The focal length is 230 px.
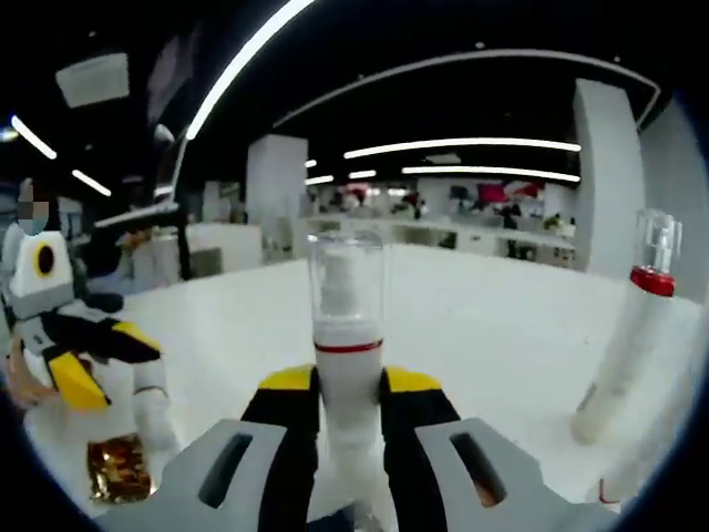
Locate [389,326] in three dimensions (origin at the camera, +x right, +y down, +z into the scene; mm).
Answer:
(47, 76, 297)

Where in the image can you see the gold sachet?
[116, 466]

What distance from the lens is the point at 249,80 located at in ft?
7.609

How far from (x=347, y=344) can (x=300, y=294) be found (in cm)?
34.0

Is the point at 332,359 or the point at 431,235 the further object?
the point at 431,235

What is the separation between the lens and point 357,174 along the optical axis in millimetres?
4688

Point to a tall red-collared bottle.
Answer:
(626, 333)

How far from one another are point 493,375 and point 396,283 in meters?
0.318

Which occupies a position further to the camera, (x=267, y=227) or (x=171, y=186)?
(x=267, y=227)

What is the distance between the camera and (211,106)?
7.951 feet

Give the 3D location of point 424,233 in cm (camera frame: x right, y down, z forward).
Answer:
(90.1, -43.6, 285.4)

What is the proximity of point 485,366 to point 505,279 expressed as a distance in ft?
1.316

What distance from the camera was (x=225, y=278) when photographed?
49.1cm

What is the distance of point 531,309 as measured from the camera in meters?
0.321

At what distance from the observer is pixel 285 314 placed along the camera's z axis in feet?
1.077

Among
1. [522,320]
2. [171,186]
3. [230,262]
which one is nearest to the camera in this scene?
[522,320]

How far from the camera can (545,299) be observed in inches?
14.13

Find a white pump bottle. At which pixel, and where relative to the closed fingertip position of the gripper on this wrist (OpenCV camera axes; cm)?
[347,333], offset (-1.4, -3.0, -3.8)

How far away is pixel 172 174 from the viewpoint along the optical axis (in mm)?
496
